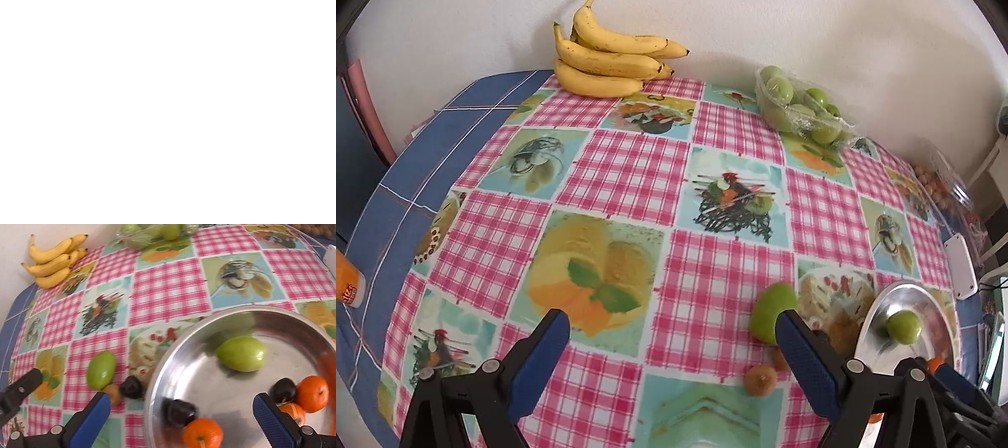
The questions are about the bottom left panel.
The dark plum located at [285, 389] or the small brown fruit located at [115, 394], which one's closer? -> The dark plum, I think.
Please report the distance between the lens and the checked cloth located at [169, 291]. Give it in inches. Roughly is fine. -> 10 inches, roughly.
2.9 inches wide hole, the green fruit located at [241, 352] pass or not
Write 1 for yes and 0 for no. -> 1
